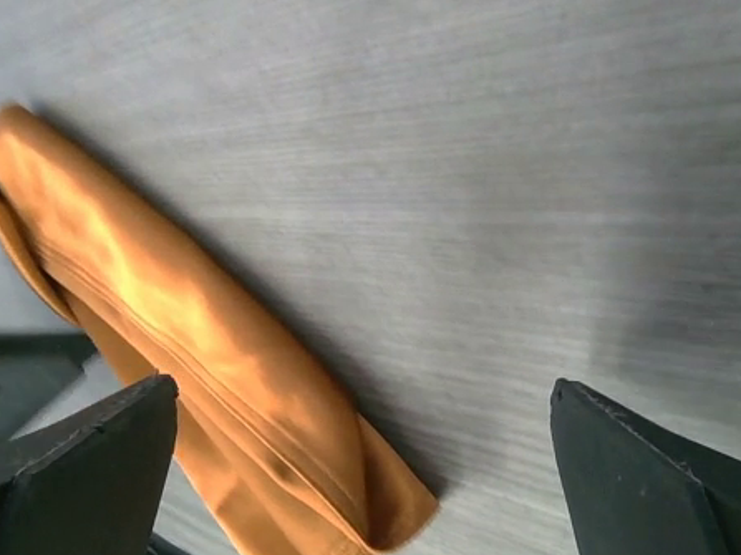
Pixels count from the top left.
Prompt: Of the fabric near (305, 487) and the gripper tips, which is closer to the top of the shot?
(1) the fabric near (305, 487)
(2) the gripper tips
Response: 2

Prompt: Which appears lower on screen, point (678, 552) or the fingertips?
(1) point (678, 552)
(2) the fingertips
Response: 1

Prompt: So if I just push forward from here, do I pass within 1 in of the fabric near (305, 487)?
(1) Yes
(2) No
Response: 2

